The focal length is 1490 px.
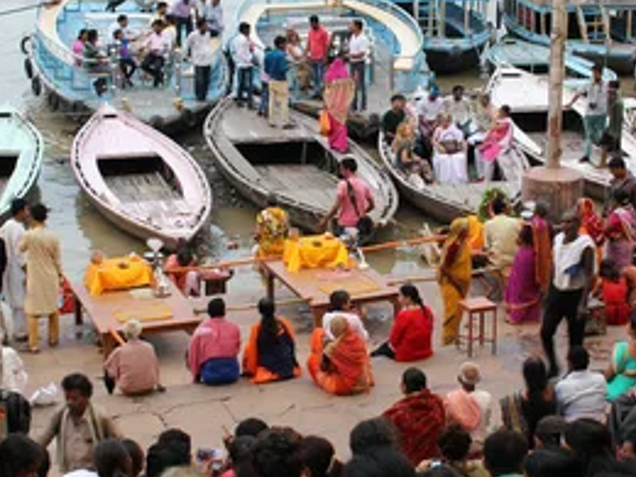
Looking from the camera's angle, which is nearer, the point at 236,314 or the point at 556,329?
the point at 556,329

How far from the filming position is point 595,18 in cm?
3203

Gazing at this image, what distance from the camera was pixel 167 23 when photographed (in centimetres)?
2645

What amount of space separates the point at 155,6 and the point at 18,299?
1703cm

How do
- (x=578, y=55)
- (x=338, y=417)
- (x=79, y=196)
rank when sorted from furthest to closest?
(x=578, y=55)
(x=79, y=196)
(x=338, y=417)

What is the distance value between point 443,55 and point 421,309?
19.1 meters

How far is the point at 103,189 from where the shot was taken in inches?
796

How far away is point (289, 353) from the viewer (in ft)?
38.2

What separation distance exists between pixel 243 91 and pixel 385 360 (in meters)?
13.8

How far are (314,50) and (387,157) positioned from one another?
429 cm

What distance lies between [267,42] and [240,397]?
56.0ft

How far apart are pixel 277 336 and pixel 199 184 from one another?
8.91 metres

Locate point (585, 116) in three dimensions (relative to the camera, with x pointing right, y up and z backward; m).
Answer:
(4.06, 1.86, -22.33)

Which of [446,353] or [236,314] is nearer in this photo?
[446,353]

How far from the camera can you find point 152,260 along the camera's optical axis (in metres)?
15.8

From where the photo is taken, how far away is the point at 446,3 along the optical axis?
1276 inches

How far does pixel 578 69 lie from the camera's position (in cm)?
2681

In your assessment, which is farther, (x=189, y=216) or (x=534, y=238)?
(x=189, y=216)

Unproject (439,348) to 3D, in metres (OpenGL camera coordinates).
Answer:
(1.04, -0.95, -12.77)

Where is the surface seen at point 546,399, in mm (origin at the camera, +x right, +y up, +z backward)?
(1324, -935, -8551)

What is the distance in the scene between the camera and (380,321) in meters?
14.2

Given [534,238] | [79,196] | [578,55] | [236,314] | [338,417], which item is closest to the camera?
[338,417]

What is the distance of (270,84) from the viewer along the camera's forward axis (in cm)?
2341
